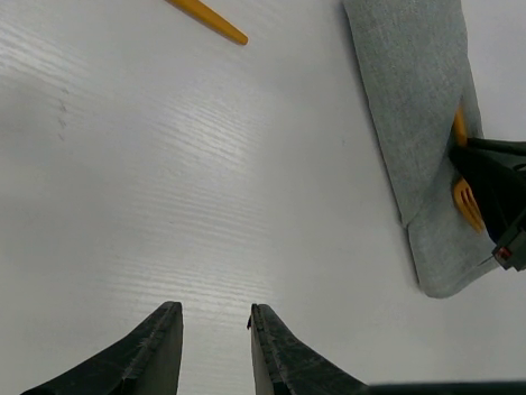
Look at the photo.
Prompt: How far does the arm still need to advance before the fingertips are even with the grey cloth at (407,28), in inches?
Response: 7.4 in

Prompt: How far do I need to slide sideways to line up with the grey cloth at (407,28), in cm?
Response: 11.0 cm to the right

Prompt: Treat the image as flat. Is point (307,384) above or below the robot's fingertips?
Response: below

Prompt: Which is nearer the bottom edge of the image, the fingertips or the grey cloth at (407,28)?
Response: the fingertips

